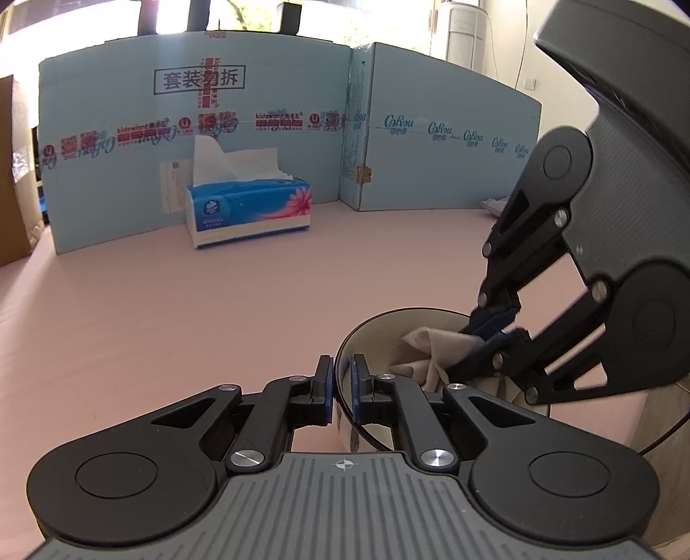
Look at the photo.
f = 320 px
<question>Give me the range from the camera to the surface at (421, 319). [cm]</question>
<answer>Approximately 19 cm.</answer>
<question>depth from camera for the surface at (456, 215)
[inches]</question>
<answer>Maybe 22 in.</answer>
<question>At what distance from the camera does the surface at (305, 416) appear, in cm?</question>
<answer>Around 10 cm.</answer>
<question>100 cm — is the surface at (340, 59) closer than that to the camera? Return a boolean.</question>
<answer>True</answer>
